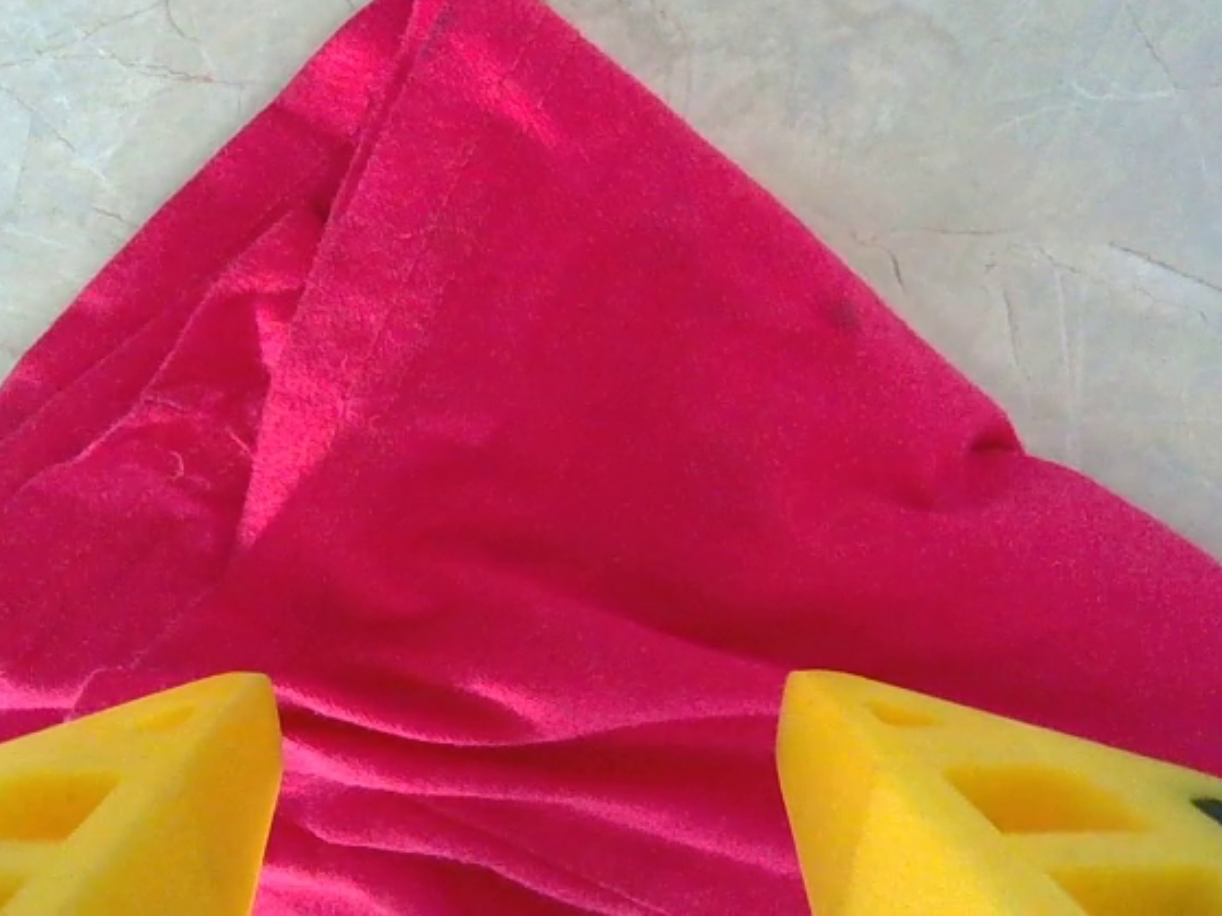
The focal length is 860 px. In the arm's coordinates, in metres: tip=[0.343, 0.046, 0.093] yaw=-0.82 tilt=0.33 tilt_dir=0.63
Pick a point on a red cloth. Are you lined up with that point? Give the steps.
Red cloth: at (477, 423)
Going straight down, the gripper lands at: (511, 552)
Error right in the picture ≈ -0.006 m
Error up in the picture ≈ 0.023 m
Picture right, in the arm's axes = (cos(yaw), sin(yaw)) = (cos(-0.82), sin(-0.82)) = (0.682, -0.731)
Picture up, in the arm's axes = (-sin(yaw), cos(yaw)) = (0.731, 0.682)
Move = error right * picture right + error up * picture up = -0.006 * (0.682, -0.731) + 0.023 * (0.731, 0.682) = (0.013, 0.020) m
New position = tip + move = (0.343, 0.046) + (0.013, 0.020) = (0.356, 0.066) m
Length of the move = sqrt(0.013^2 + 0.020^2) = 0.024 m
Lined up (within 0.02 m)? 0.024 >= 0.02, so no
